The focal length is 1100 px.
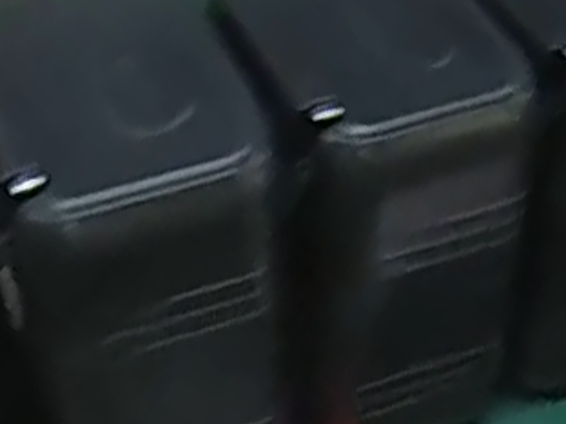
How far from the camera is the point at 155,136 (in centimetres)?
28.1

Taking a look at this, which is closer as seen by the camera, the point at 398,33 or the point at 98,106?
the point at 98,106

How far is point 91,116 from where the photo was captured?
297mm

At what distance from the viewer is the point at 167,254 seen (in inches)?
11.33

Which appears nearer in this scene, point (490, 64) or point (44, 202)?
point (44, 202)

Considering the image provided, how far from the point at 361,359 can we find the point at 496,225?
0.065 m

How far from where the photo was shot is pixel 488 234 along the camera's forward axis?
1.046 ft

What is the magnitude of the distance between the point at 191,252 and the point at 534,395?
0.585 ft

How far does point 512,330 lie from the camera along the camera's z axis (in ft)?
1.215

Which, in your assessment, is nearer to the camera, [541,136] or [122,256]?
[122,256]

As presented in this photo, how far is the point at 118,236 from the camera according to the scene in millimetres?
280

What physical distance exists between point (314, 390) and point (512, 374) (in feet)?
0.276

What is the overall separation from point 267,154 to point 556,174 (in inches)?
3.75

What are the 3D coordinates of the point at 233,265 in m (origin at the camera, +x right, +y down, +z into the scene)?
(-0.013, 0.014, 0.295)

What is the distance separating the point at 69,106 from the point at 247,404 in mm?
112

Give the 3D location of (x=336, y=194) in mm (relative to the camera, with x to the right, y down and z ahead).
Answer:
(15, -5, 304)

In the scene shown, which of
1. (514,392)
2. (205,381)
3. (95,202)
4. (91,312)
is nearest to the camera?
(95,202)

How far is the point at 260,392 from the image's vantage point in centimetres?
34.9

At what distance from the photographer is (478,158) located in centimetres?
30.6

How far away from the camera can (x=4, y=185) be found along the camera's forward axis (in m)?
0.276

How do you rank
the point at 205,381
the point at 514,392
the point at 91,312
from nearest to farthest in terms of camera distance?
the point at 91,312
the point at 205,381
the point at 514,392

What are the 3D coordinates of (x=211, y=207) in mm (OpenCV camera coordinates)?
(-18, -1, 283)
